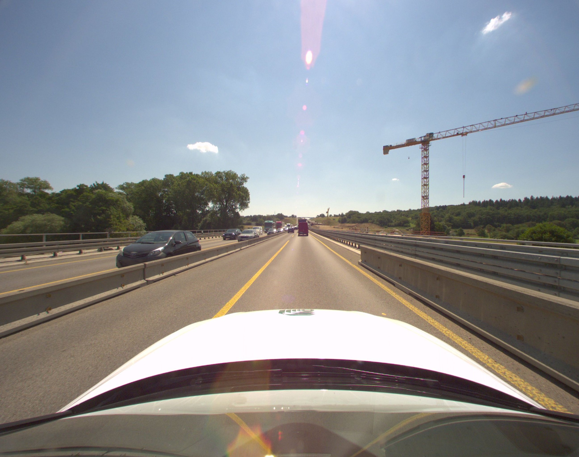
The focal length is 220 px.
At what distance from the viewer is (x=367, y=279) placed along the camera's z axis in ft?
21.2

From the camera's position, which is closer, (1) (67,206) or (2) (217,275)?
(2) (217,275)

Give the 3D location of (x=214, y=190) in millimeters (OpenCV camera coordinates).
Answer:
(-26249, -11945, 71591)

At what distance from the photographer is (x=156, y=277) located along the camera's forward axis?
21.1ft

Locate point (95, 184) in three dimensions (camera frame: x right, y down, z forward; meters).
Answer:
(-60.07, -12.77, 65.76)

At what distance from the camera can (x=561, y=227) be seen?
36.4 m

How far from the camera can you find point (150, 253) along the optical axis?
26.5ft

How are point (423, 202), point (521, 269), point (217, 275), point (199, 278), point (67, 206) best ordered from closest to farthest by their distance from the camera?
point (521, 269), point (199, 278), point (217, 275), point (67, 206), point (423, 202)

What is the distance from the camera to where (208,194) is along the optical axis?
236 ft

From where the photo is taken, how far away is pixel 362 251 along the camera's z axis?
29.5ft

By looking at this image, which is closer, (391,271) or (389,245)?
(391,271)

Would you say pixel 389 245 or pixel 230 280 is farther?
pixel 389 245

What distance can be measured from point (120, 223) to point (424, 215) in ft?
320

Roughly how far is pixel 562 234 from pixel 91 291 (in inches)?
2225

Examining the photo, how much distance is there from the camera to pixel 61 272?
8051 mm

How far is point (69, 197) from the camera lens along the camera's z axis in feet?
209

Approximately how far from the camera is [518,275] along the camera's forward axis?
386cm

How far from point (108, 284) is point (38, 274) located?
5556 millimetres

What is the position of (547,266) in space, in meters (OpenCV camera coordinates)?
(4.01, 0.61, 3.42)

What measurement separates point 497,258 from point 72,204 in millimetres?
88740

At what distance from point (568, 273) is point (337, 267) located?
587cm

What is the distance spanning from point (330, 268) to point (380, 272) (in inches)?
76.5

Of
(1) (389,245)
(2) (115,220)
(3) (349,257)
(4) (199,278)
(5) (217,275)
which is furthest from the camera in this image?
(2) (115,220)
